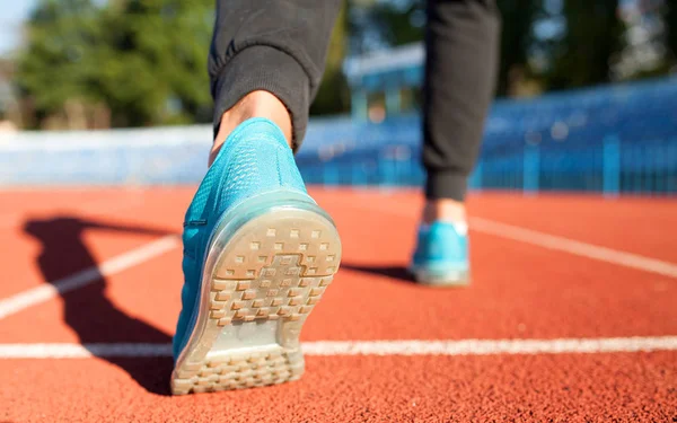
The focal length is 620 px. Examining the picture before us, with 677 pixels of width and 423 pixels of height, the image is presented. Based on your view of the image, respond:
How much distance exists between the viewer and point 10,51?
39.3m

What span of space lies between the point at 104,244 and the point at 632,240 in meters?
2.95

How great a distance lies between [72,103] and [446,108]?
3954 cm

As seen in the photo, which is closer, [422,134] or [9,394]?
[9,394]

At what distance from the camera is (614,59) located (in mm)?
26984

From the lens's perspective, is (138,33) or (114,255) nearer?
(114,255)

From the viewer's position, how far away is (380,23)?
36438mm

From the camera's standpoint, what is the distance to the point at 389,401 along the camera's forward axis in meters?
1.07

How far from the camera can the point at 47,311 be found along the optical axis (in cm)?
177

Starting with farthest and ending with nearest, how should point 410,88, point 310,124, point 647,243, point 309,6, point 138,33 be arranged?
point 138,33 > point 410,88 > point 310,124 > point 647,243 > point 309,6

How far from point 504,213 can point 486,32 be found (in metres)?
4.36

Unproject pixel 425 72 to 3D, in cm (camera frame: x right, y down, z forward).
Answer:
(30, -48, 212)

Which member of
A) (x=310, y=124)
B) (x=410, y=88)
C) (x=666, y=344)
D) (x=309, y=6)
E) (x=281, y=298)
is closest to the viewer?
(x=281, y=298)

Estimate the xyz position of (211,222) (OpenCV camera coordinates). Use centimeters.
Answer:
(-19, 2, 95)

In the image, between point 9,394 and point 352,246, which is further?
point 352,246

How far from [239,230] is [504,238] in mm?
3132

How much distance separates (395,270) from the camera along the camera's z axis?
2.46 m

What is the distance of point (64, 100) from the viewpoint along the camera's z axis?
122 feet

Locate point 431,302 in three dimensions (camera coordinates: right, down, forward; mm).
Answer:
(275, 270, 1831)

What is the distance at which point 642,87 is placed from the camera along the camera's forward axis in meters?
14.2

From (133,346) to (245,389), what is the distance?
0.41 meters

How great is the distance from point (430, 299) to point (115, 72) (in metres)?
37.5

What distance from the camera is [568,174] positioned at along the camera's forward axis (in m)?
11.6
